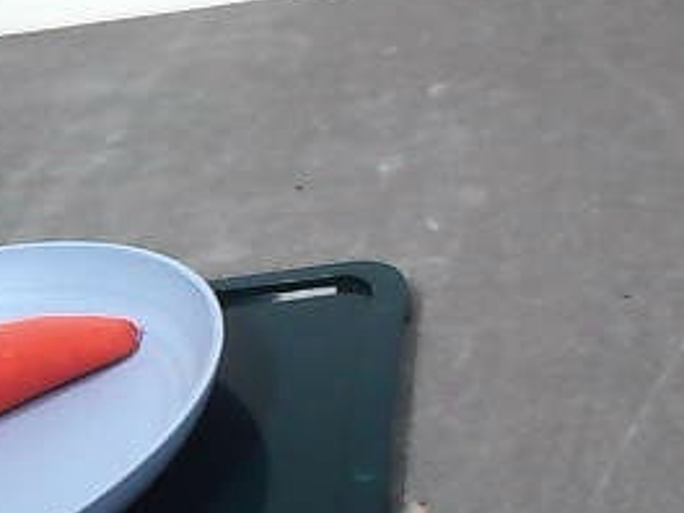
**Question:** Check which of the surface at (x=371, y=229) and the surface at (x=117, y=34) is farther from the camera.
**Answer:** surface at (x=117, y=34)

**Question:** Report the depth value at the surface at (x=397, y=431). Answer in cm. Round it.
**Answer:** 35

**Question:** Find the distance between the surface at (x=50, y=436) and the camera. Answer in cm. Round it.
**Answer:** 36

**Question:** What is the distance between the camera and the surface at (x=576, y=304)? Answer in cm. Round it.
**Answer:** 39

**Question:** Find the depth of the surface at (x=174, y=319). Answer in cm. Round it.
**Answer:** 39

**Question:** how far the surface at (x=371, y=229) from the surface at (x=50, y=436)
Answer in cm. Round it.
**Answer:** 16

